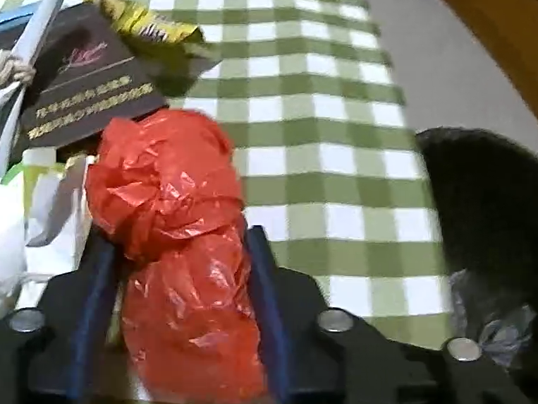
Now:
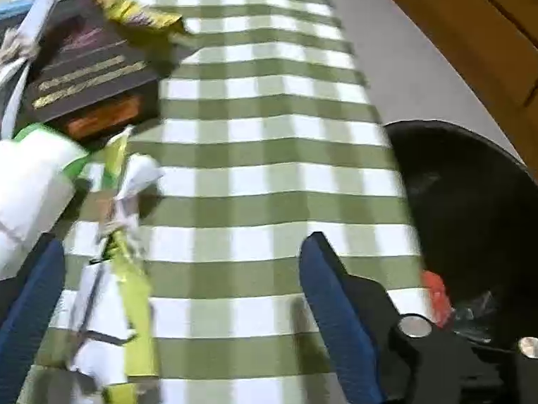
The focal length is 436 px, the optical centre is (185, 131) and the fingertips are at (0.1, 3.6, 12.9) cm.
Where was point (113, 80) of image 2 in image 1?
[116, 106]
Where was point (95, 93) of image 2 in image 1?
[95, 122]
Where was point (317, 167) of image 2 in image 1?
[345, 206]
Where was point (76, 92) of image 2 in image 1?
[75, 121]
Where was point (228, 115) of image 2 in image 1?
[248, 142]
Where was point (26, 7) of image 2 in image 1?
[30, 17]
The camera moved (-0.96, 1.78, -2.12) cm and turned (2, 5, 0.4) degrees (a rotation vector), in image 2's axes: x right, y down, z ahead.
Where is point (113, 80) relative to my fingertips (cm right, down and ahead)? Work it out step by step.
Same point in image 1: (116, 106)
Lens distortion: small
Corrected for the turn = (116, 106) rotated by (-2, -5, -0.4) degrees = (76, 122)
Disparity in y = 122 - 80 = 42 px
Pixels from centre = 122 - 131 = -9 px
Depth = (focal length * move down - pixels from centre * move ahead) / disparity = (436 * 1.78 - (-9) * (-2.12)) / 42 = (776.08 - 19.08) / 42 = 757 / 42 = 18.0 cm
Right of the camera = (x - centre x) * depth / focal length = (113 - 185) * 18.0 / 436 = -3.0 cm
Down from the camera = (y - centre y) * depth / focal length = (80 - 131) * 18.0 / 436 = -2.1 cm
From the fingertips = (right, down, depth) - fingertips = (-3.0, -2.1, 18.0) - (0.1, 3.6, 12.9) = (-3.1, -5.7, 5.1) cm
Between the fingers? no
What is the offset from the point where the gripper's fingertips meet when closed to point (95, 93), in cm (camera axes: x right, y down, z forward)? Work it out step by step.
Same point in image 1: (95, 122)
Lens distortion: small
Corrected for the turn = (95, 122) rotated by (-2, -5, -0.4) degrees = (54, 138)
Disparity in y = 138 - 93 = 45 px
Pixels from centre = 138 - 131 = 7 px
Depth = (focal length * move down - pixels from centre * move ahead) / disparity = (436 * 1.78 - 7 * (-2.12)) / 45 = (776.08 - (-14.84)) / 45 = 790.92 / 45 = 17.6 cm
Right of the camera = (x - centre x) * depth / focal length = (95 - 185) * 17.6 / 436 = -3.6 cm
Down from the camera = (y - centre y) * depth / focal length = (93 - 131) * 17.6 / 436 = -1.5 cm
From the fingertips = (right, down, depth) - fingertips = (-3.6, -1.5, 17.6) - (0.1, 3.6, 12.9) = (-3.7, -5.1, 4.7) cm
Between the fingers? no
